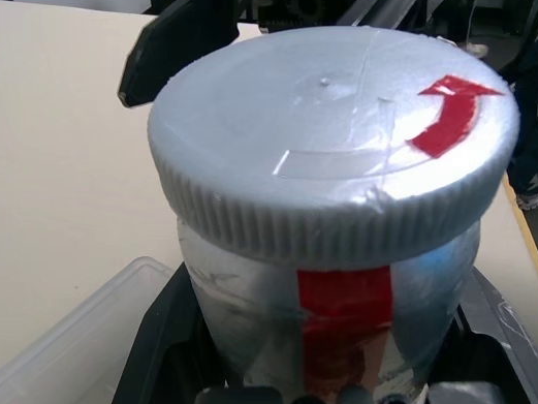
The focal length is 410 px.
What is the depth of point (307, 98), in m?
0.069
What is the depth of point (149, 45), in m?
0.171
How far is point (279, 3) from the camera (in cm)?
19.5
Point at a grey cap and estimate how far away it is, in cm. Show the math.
Pixel: (334, 143)
Edge pixels: (153, 155), (516, 140)
Size in the image = √((516 - 153)² + (155 - 140)²) = 363 px
Physical size ≈ 5.5 cm
Distance = focal length × physical size / size in the image = 410 × 5.5 / 363 = 6.2 cm
